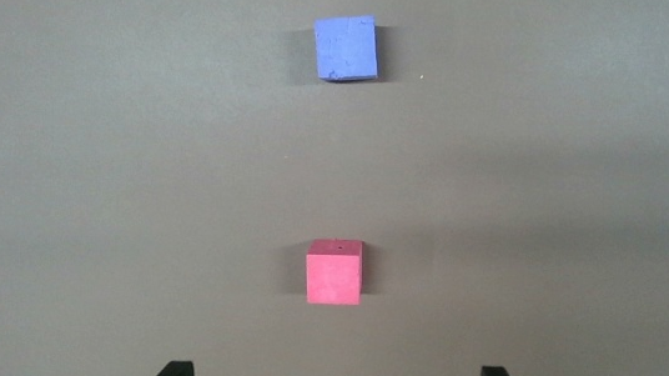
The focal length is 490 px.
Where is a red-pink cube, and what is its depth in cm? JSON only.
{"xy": [332, 260], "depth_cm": 54.3}
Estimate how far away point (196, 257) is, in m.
0.609
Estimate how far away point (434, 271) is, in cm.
60.4
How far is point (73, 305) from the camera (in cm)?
62.9
